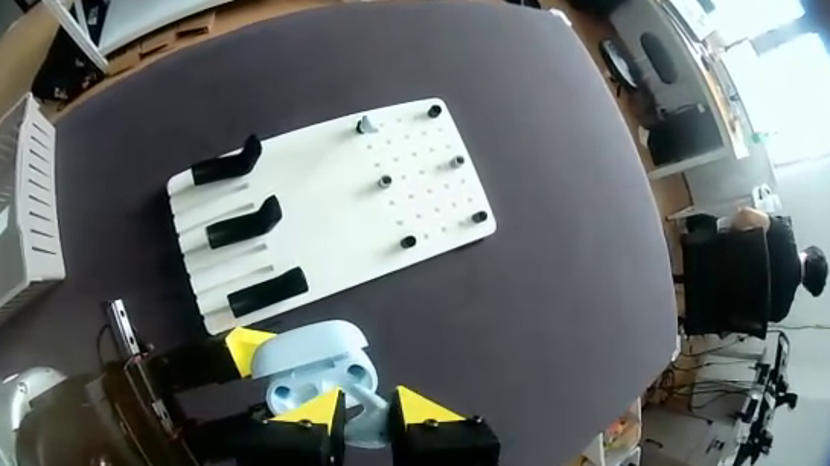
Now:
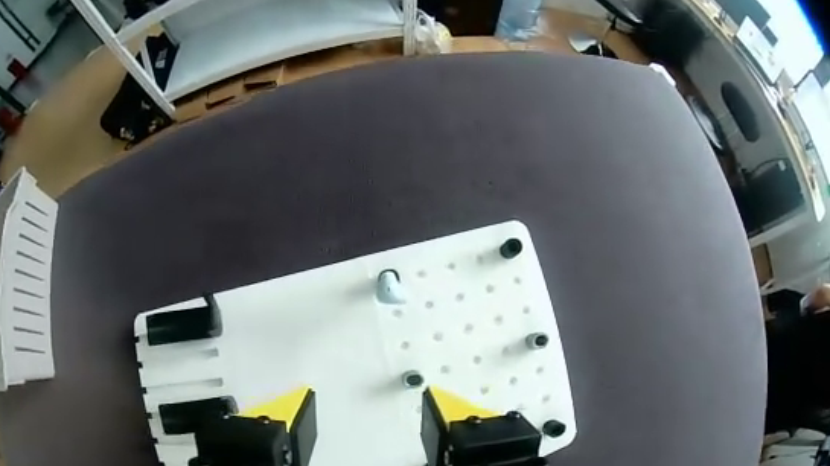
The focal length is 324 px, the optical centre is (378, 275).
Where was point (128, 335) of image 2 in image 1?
[155, 201]
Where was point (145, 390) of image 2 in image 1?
[179, 235]
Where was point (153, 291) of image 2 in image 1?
[180, 161]
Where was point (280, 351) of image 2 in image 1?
[295, 175]
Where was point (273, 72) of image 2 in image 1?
[204, 19]
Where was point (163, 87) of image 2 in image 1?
[97, 43]
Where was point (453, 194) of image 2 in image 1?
[396, 84]
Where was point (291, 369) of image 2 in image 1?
[304, 185]
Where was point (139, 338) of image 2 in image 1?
[172, 195]
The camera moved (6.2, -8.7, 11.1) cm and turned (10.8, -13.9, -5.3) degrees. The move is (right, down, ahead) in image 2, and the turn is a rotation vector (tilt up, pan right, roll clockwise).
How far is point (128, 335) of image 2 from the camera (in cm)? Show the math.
Match in image 1: (155, 201)
Lens distortion: too large to triangulate
Estimated depth ≈ 20.4 cm
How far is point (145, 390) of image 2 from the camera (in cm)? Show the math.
Match in image 1: (179, 235)
Lens distortion: too large to triangulate
Estimated depth ≈ 18.7 cm
